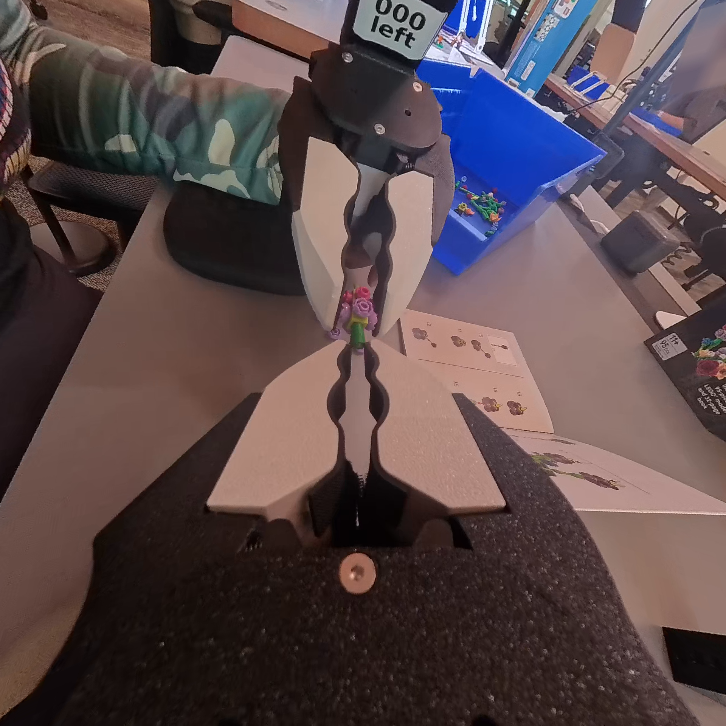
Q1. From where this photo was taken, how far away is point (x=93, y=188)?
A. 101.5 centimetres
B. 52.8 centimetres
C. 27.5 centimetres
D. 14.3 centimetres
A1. C.

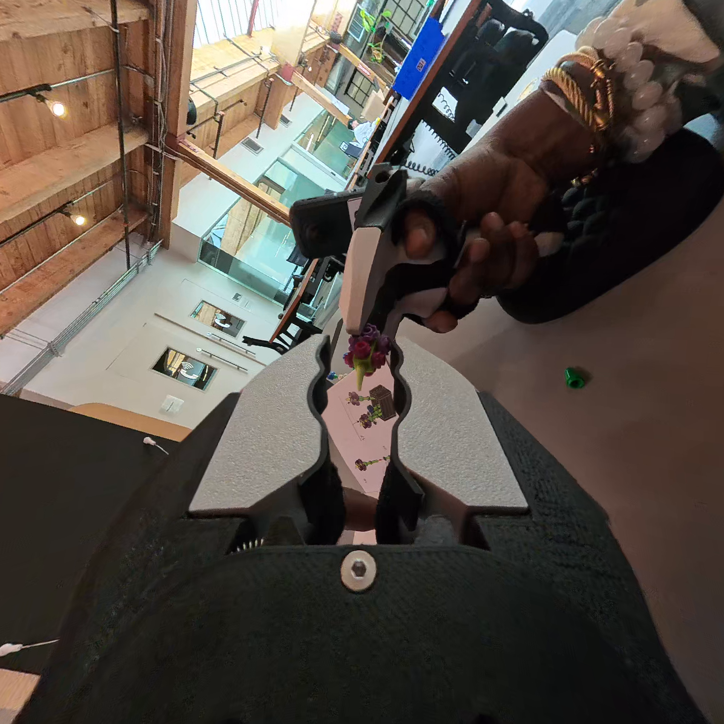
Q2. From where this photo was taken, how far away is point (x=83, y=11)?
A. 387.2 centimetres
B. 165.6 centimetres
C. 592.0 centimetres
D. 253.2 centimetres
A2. D.

